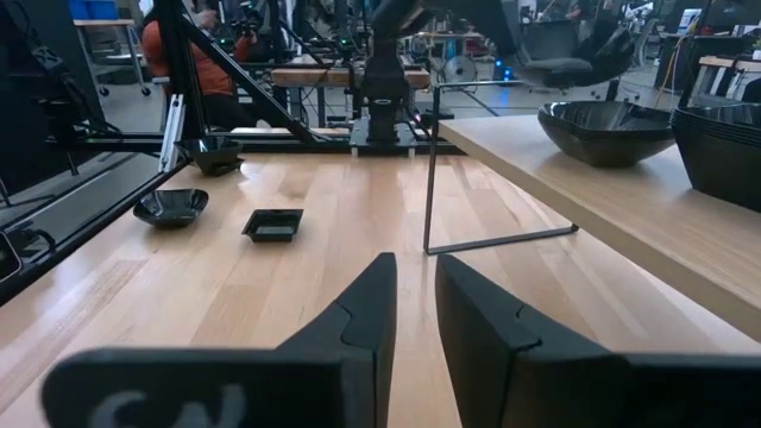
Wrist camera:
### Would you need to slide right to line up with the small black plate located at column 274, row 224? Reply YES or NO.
NO

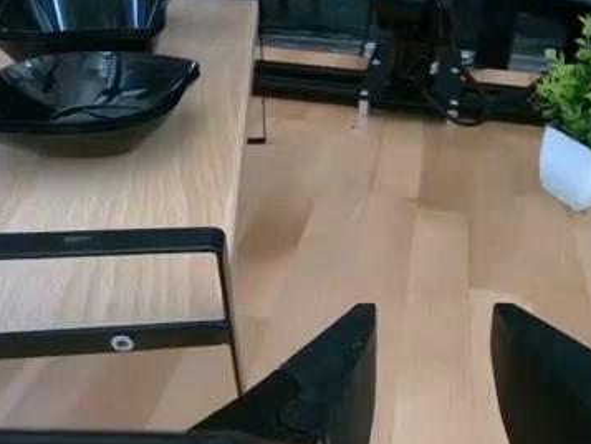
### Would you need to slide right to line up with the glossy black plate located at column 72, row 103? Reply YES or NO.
NO

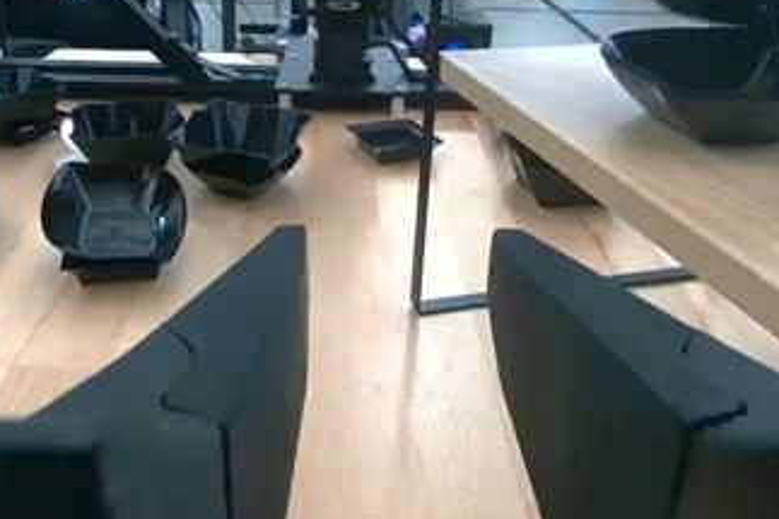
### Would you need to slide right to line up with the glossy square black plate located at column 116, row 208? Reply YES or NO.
NO

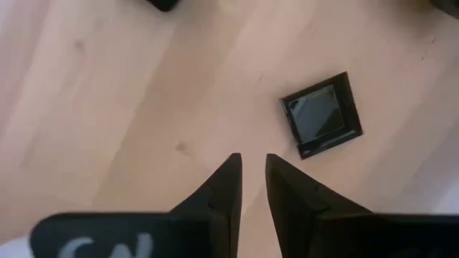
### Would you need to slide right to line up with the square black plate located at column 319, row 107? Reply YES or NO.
YES

